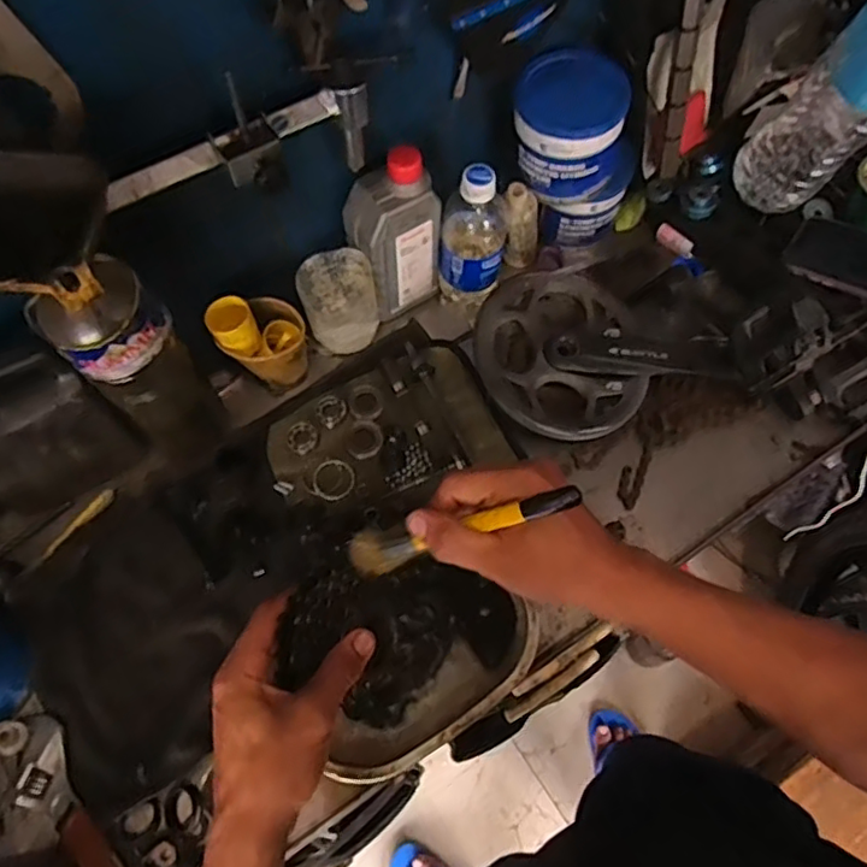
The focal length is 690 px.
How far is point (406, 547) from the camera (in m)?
0.41
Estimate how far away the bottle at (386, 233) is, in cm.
66.2
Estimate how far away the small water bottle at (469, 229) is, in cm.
67.5
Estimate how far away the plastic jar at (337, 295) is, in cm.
67.5
